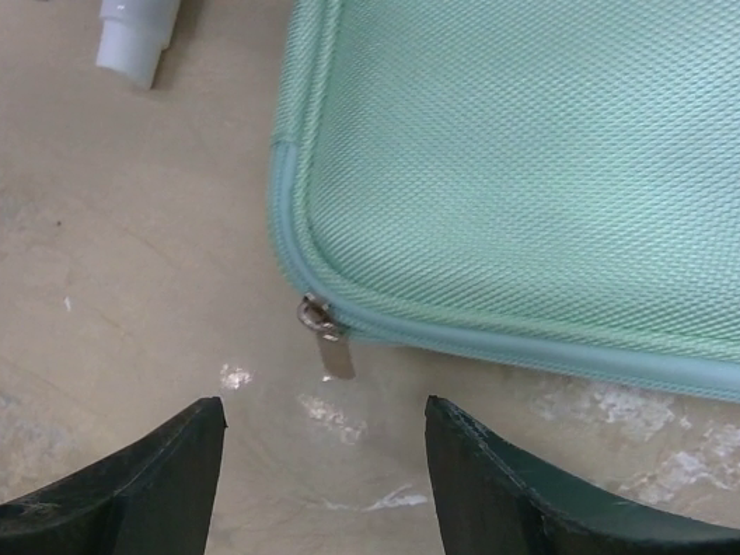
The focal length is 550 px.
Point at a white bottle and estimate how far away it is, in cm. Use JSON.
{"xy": [139, 27], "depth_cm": 24.0}
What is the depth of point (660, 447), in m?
0.202
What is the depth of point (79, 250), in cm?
28.2
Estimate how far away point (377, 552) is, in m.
0.237
